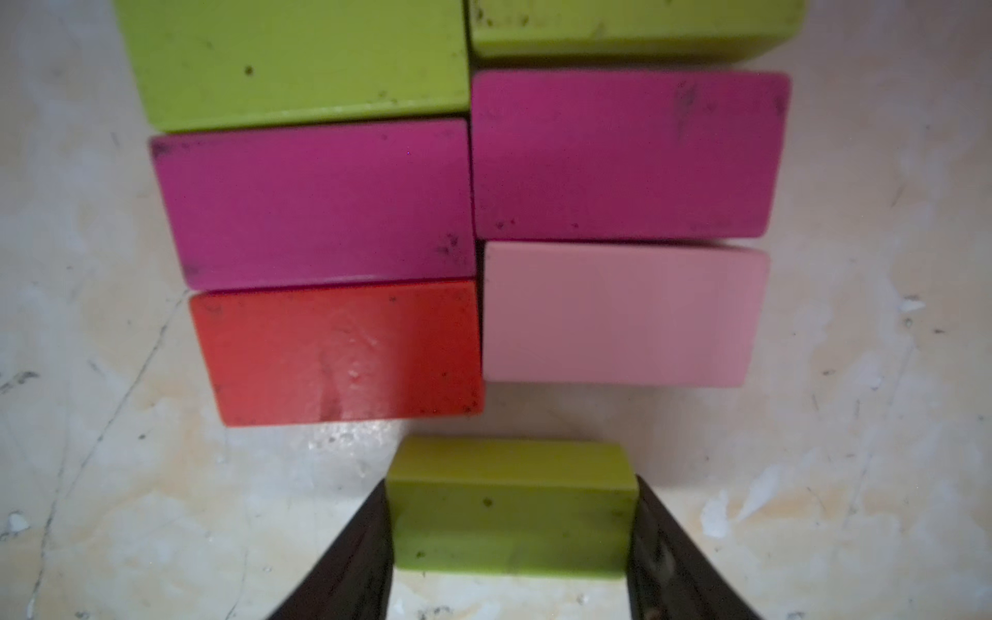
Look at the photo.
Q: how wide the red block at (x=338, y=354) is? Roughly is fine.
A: Approximately 1 inch.
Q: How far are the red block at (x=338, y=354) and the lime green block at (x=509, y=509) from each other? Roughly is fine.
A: Approximately 2 inches.
